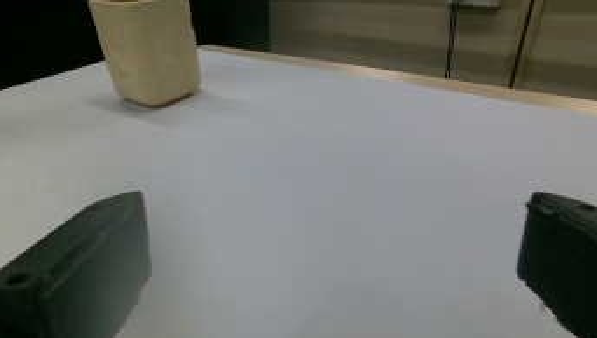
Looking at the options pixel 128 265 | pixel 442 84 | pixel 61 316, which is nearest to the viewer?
pixel 61 316

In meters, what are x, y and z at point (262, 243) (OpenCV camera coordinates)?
(-0.021, 0.044, 0.225)

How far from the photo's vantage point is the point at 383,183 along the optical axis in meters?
0.27

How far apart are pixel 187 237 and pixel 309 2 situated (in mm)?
1606

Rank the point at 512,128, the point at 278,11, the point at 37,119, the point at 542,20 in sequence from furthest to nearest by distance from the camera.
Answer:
the point at 278,11, the point at 542,20, the point at 37,119, the point at 512,128

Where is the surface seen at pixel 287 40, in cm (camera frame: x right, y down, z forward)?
(-5.3, -60.0, 179.3)

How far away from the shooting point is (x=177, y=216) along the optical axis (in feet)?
0.82

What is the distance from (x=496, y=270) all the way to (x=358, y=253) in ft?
0.24

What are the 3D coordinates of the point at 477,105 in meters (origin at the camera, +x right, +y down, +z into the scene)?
(0.180, -0.064, 0.382)

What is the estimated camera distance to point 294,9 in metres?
1.70

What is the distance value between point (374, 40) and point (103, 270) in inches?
63.89

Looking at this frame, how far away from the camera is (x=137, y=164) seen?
0.31 meters

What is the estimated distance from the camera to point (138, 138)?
14.02 inches

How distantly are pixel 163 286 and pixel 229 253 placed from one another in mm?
40

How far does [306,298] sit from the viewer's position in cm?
18.8

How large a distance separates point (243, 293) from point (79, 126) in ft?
0.97

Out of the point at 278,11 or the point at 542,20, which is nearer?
the point at 542,20

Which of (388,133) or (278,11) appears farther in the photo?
(278,11)

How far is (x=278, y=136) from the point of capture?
1.129ft

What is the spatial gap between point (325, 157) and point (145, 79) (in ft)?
0.73

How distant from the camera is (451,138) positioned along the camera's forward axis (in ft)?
1.06

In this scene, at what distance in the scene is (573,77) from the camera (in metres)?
1.27
